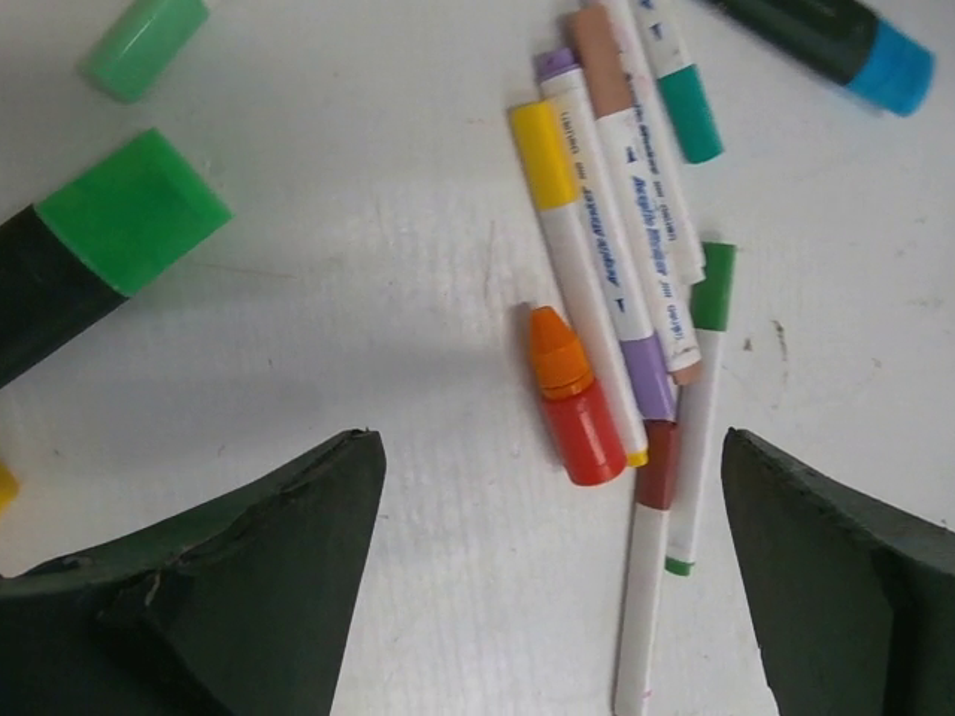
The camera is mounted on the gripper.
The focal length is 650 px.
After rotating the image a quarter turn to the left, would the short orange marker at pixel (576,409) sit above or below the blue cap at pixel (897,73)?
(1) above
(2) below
(2)
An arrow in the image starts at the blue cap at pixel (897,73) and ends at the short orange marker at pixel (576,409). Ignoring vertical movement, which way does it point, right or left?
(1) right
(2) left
(2)
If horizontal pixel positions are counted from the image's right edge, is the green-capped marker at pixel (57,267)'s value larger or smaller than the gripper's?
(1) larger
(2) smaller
(1)
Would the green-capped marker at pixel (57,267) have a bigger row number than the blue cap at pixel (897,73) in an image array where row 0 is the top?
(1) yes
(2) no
(1)
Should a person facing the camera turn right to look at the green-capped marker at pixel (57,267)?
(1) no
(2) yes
(2)
